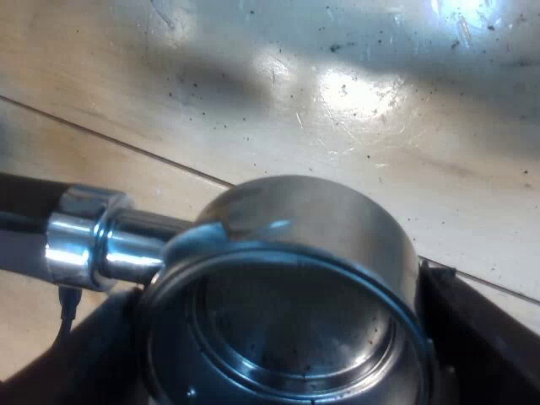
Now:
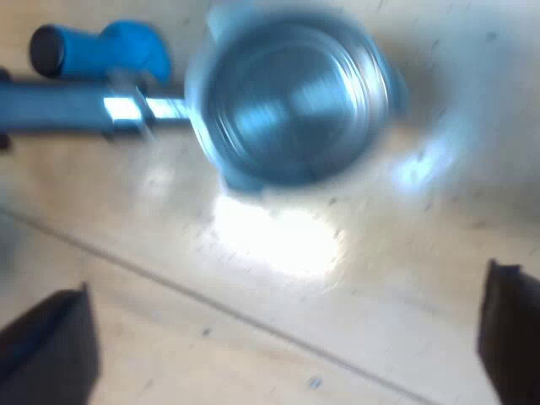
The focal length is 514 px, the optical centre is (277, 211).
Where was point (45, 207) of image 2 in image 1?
[27, 84]
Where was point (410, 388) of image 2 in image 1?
[436, 261]
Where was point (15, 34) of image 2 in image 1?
out of view
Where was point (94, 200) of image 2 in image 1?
[72, 72]
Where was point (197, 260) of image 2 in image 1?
[191, 133]
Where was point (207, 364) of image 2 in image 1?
hidden
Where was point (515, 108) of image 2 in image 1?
out of view
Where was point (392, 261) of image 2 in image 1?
[412, 118]
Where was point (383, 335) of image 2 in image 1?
[403, 205]
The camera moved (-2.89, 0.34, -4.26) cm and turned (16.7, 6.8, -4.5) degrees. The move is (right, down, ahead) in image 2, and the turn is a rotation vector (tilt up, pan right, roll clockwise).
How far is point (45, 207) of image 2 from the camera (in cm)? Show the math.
Same point in image 1: (27, 84)
Lens distortion: small
Corrected for the turn = (27, 84) rotated by (-16.7, -6.8, 4.5) degrees = (-38, 211)
Disparity in x = -38 - 45 = -83 px
Pixels from centre = -38 - 277 = -315 px
Depth = (focal length * move right - pixels from centre * move ahead) / disparity = (514 * (-2.89) - (-315) * (-4.26)) / (-83) = (-1485.46 - 1341.9) / (-83) = -2827.36 / (-83) = 34.1 cm
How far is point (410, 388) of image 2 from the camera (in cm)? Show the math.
Same point in image 1: (436, 261)
Lens distortion: small
Corrected for the turn = (436, 261) rotated by (-16.7, -6.8, 4.5) degrees = (370, 428)
Disparity in x = 370 - 410 = -40 px
Pixels from centre = 370 - 277 = 93 px
Depth = (focal length * move right - pixels from centre * move ahead) / disparity = (514 * (-2.89) - 93 * (-4.26)) / (-40) = (-1485.46 - (-396.18)) / (-40) = -1089.28 / (-40) = 27.2 cm
